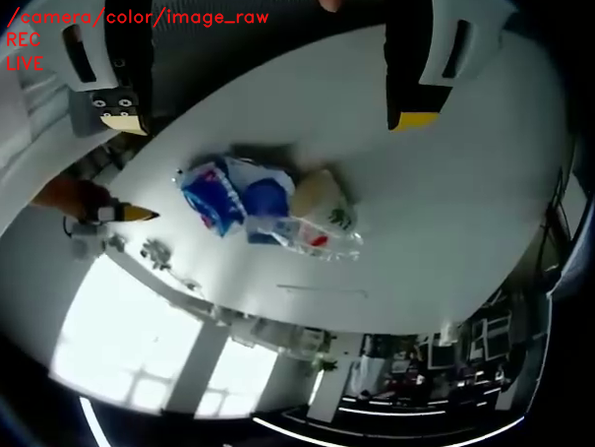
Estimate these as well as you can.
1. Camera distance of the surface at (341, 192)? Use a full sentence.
The estimated depth of the surface at (341, 192) from the camera is 0.28m.
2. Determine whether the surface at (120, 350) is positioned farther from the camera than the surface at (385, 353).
no
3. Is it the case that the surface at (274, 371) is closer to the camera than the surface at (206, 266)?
no
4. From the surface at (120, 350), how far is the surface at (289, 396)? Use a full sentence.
Taking depth into account, the surface at (120, 350) and the surface at (289, 396) are 4.38m apart.
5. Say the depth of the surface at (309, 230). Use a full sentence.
The camera sees the surface at (309, 230) at a depth of 0.33m.
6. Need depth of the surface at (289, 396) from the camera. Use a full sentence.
The surface at (289, 396) is at a depth of 4.04m.
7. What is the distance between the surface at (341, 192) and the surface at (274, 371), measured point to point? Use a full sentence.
The vector from the surface at (341, 192) to the surface at (274, 371) has a length of 4.82m.
